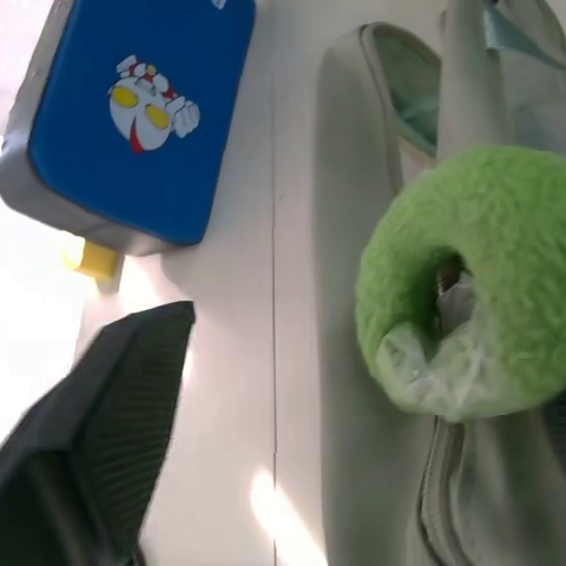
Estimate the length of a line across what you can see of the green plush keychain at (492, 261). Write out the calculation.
Real size ≈ 4.4 cm
Opposite edges: (472, 417), (507, 147)
Apparent size = √((507 − 472)² + (417 − 147)²) = 272 px
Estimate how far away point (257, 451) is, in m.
0.334
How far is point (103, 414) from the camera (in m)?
0.063
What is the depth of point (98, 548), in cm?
6.5
